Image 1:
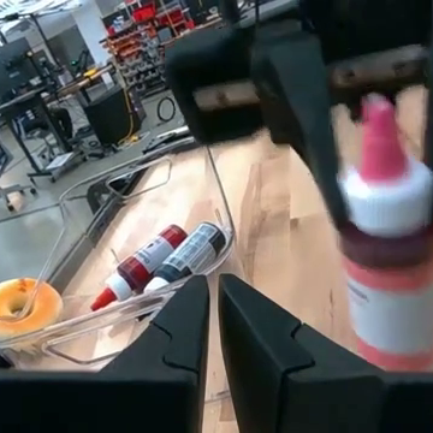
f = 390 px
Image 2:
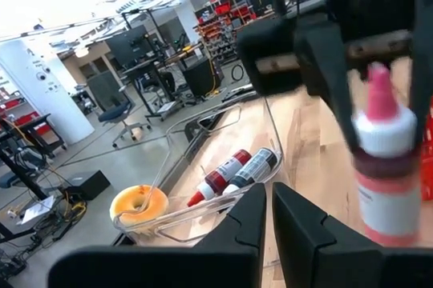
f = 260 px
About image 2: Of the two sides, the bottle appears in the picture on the right.
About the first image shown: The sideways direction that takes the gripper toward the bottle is right.
